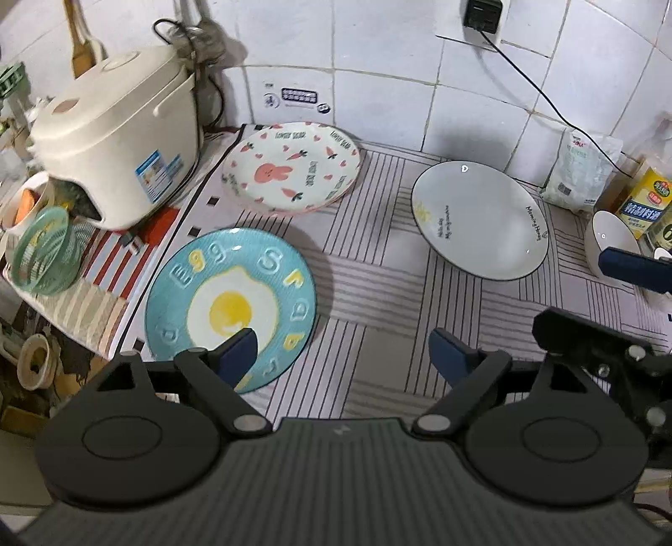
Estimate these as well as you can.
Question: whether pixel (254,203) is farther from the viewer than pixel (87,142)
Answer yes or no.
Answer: yes

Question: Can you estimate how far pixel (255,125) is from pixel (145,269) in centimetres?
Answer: 29.5

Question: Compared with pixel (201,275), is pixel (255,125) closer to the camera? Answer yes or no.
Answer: no

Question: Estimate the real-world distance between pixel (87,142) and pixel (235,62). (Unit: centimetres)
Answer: 26.8

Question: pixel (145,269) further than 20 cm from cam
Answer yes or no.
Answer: yes

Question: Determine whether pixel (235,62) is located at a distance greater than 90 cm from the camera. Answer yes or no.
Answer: no

